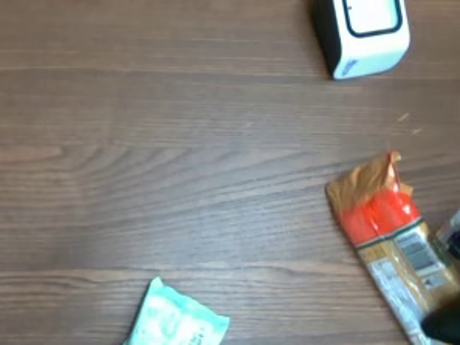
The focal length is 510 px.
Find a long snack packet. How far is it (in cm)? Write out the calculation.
Location: (412, 266)
Edge pixels: (391, 306), (458, 270)
Apparent size = √((458 - 391)² + (306 - 270)²) = 76 px
Actual size ≈ 7.7 cm
Depth = focal length × actual size / apparent size = 510 × 7.7 / 76 = 51.7 cm
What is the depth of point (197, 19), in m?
0.604
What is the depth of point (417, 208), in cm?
57.7
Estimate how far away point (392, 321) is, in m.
0.526
